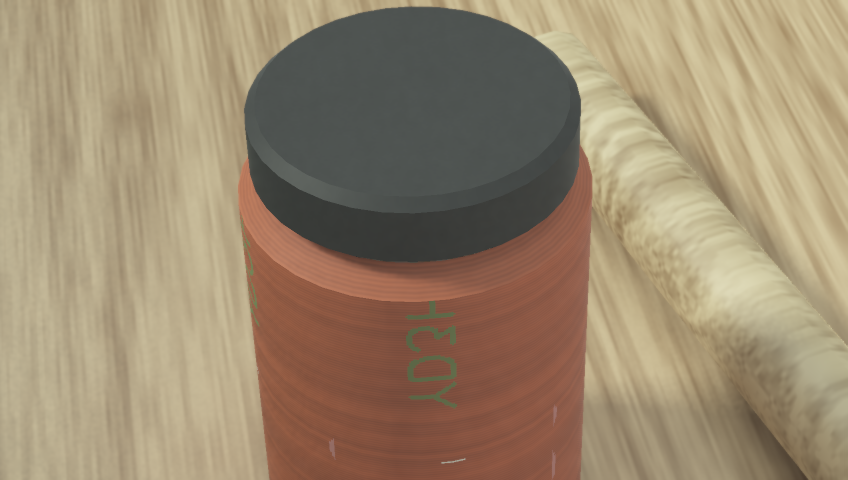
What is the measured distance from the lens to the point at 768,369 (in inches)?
16.75

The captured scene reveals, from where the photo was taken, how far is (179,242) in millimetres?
494

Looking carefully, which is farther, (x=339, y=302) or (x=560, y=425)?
(x=560, y=425)

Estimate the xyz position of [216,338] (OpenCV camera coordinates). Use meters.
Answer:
(-0.049, 0.023, 0.467)

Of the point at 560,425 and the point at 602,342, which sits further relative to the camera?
the point at 602,342

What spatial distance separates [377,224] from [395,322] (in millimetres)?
21

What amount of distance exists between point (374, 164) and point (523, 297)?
3.7 cm

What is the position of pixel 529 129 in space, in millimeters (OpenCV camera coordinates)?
(19, -19, 346)

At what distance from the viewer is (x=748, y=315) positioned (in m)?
0.434

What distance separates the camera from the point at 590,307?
1.549 ft

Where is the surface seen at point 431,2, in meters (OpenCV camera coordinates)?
(0.002, -0.069, 0.572)

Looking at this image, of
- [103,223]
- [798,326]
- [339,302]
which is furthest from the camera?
[103,223]

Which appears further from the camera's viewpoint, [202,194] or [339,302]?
[202,194]

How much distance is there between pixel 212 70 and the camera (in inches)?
21.61

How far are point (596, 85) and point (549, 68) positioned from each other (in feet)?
0.457

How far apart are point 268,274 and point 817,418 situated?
128mm

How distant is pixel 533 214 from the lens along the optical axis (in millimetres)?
344

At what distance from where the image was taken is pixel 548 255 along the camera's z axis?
35.0cm

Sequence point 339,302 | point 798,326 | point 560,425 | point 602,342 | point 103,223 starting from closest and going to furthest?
point 339,302
point 560,425
point 798,326
point 602,342
point 103,223

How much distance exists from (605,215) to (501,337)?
13.2 centimetres

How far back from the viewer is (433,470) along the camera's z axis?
37.1 cm

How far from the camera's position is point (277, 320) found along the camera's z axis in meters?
0.362
